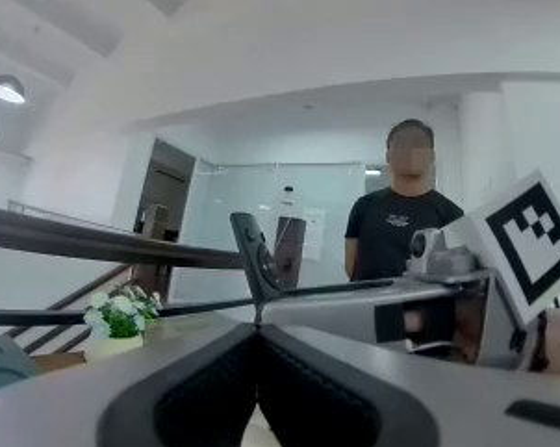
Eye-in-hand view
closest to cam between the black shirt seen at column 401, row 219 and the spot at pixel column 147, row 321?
I'd say the spot at pixel column 147, row 321.

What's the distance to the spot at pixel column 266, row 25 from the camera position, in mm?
It's 1986 millimetres away.

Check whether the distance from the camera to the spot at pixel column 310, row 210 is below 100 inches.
no

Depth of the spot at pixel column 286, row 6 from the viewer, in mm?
Approximately 1932 millimetres.

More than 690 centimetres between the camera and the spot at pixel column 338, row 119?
no

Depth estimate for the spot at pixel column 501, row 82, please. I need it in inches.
The depth is 51.1 inches.

